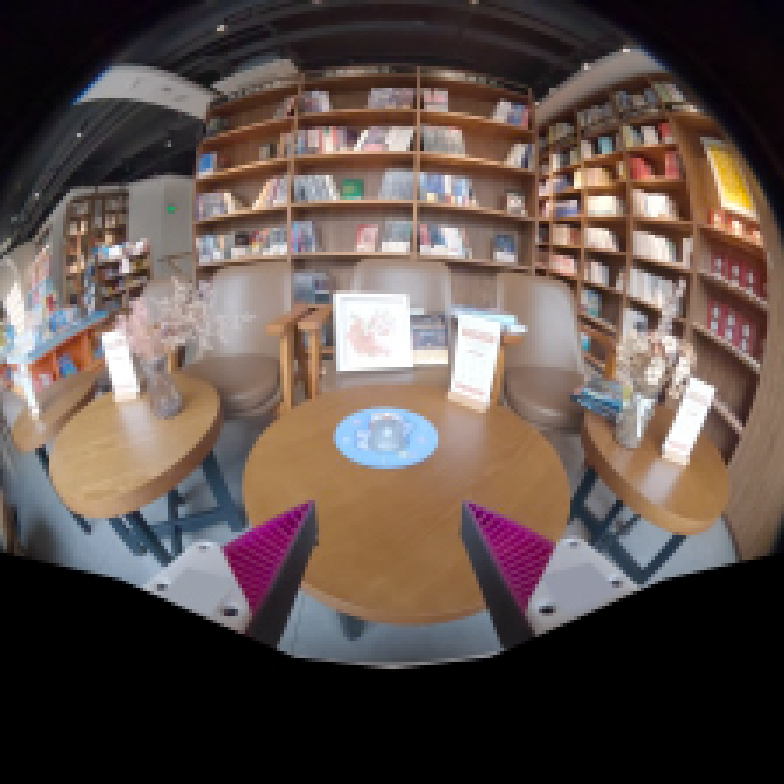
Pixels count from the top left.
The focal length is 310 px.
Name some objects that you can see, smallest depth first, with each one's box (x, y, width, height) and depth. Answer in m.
1. round wooden side table: [242, 385, 328, 252]; 0.383 m
2. glass vase: [616, 392, 42, 56]; 0.535 m
3. glass vase: [140, 357, 42, 63]; 0.577 m
4. round blue mat: [332, 406, 106, 63]; 0.591 m
5. white sign stand: [448, 315, 56, 98]; 0.673 m
6. brown leather chair: [182, 262, 126, 154]; 1.125 m
7. white framed picture: [332, 290, 81, 81]; 1.126 m
8. book: [410, 315, 38, 49]; 1.196 m
9. brown leather chair: [497, 273, 119, 157]; 1.233 m
10. brown leather chair: [298, 259, 154, 137]; 1.248 m
11. book: [340, 178, 24, 22]; 1.859 m
12. book: [494, 234, 24, 28]; 1.964 m
13. book: [354, 224, 24, 28]; 2.089 m

